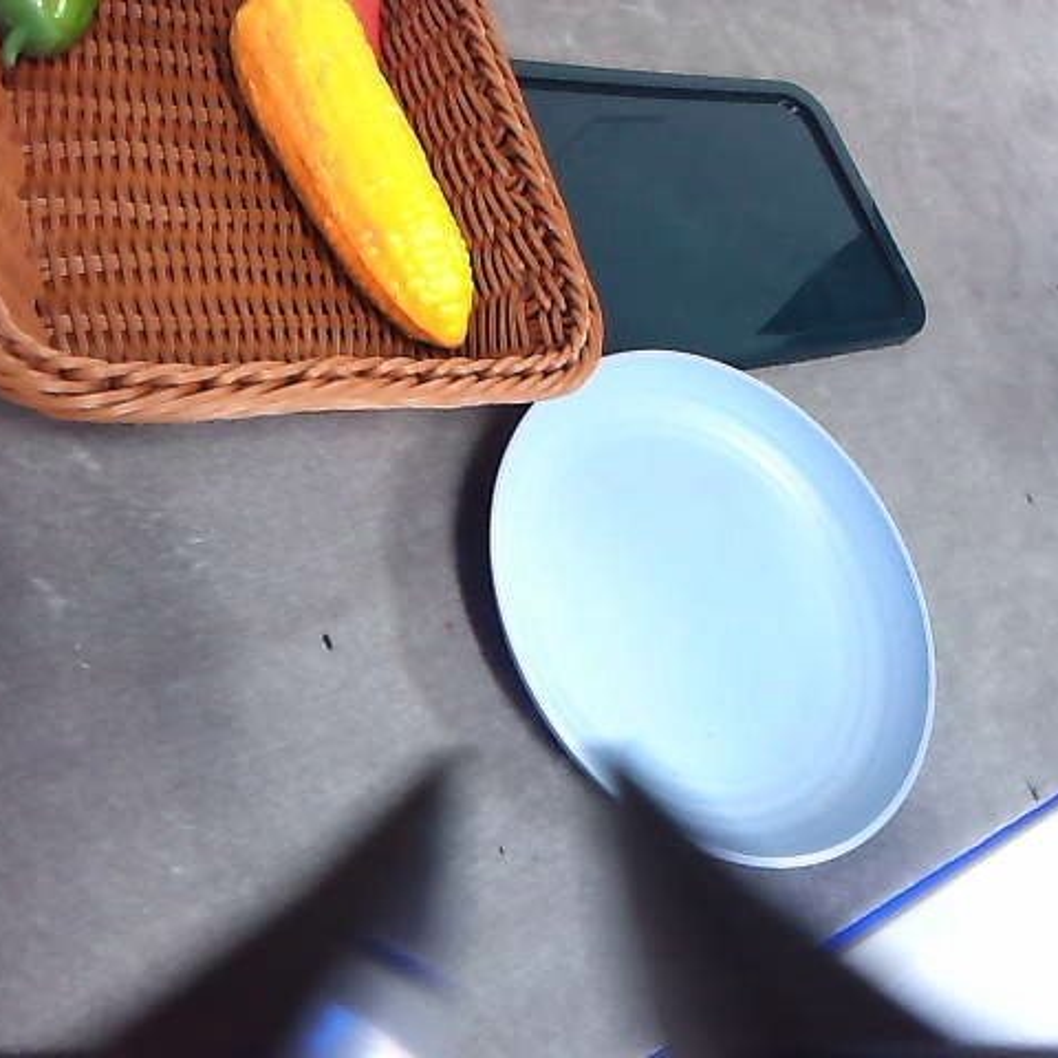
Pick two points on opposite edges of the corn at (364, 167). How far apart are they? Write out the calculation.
True span ~ 4.4 cm
Edges: (300, 199), (417, 141)
Span in the image = sqrt((417 - 300)**2 + (199 - 141)**2) = 131 px
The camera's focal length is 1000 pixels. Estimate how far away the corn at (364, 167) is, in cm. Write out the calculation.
Distance = focal length * true span / span in the image = 1000 * 4.4 / 131 = 33.6 cm
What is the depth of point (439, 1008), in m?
0.291
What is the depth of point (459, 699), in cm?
33.3
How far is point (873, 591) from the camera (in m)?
0.433
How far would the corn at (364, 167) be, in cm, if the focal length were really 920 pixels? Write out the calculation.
Distance = focal length * true span / span in the image = 920 * 4.4 / 131 = 30.9 cm
